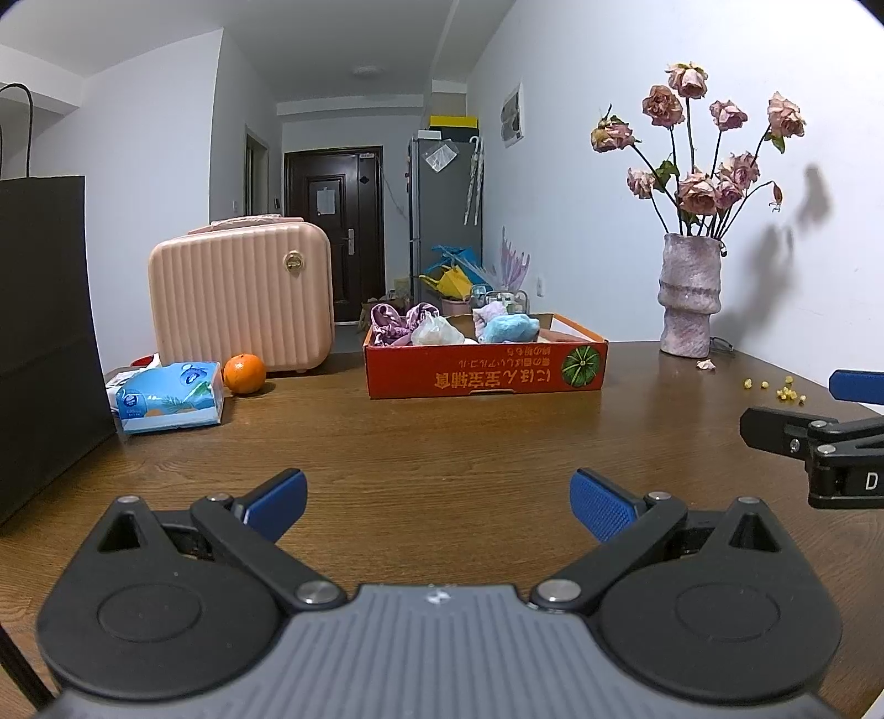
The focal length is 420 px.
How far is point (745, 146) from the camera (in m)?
0.654
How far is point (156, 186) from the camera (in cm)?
222.5
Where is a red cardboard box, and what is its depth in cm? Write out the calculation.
Position in the image: (452, 370)
Opposite edges: (365, 360), (607, 350)
Size in pixels = √((607 − 365)² + (360 − 350)²) = 242 px
Real size ≈ 33.0 cm
Distance from the camera = focal length × real size ÷ size in pixels = 420 × 33.0 ÷ 242 = 57.3 cm
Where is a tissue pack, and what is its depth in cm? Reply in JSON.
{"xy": [179, 395], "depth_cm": 42.5}
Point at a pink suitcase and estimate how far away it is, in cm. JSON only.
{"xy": [237, 285], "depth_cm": 57.5}
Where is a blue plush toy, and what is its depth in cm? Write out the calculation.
Position in the image: (508, 328)
Opposite edges: (484, 329), (539, 327)
Size in pixels = √((539 − 484)² + (329 − 327)²) = 55 px
Real size ≈ 8.5 cm
Distance from the camera = focal length × real size ÷ size in pixels = 420 × 8.5 ÷ 55 = 64.9 cm
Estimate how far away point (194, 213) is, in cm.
236.0
